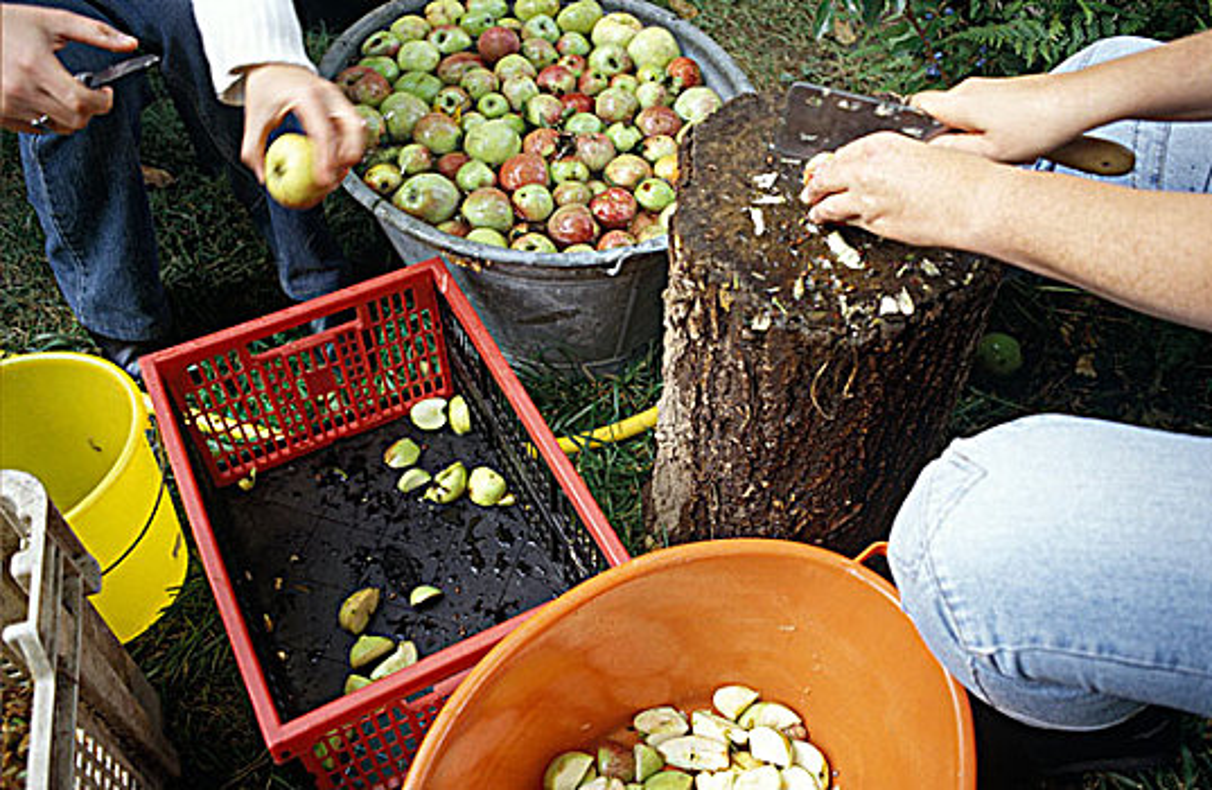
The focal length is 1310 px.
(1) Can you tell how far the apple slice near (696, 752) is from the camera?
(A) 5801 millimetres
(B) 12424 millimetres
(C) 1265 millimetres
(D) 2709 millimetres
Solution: C
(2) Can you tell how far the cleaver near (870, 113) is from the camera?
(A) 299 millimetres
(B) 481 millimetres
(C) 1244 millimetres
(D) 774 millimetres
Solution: C
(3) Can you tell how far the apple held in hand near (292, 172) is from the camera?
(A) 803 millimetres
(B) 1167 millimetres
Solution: B
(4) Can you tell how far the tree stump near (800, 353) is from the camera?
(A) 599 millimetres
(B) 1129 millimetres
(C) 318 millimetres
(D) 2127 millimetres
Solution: B
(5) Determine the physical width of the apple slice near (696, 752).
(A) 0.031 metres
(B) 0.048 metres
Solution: A
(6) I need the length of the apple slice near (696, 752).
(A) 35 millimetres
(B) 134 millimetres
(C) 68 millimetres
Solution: C
